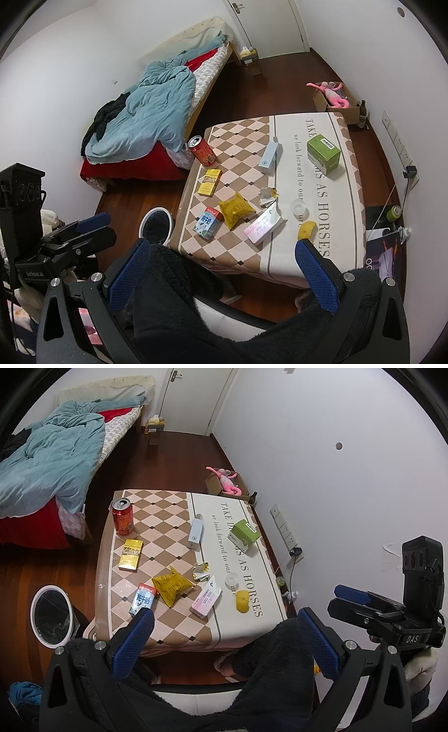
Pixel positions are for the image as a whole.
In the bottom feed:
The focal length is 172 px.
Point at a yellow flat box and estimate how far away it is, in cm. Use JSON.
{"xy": [131, 554], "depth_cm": 43.6}
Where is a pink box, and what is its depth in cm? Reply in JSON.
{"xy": [206, 599], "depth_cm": 43.0}
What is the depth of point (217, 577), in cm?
51.4
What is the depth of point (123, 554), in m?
0.428
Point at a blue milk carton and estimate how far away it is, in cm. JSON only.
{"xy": [143, 598], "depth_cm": 37.2}
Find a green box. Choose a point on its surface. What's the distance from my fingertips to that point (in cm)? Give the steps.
Where the fingertips would meet: at (225, 603), depth: about 13.1 cm
Green box: at (246, 535), depth: about 54.9 cm
Forward = object depth - fingertip depth = 54.9 - 13.1 = 41.8 cm
Right of the fingertips: about 6.4 cm
Down from the fingertips: about -10.8 cm
Total distance = sqrt(forward^2 + right^2 + down^2) = sqrt(41.8^2 + 6.4^2 + (-10.8)^2) = 43.6 cm
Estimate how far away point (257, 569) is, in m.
0.582
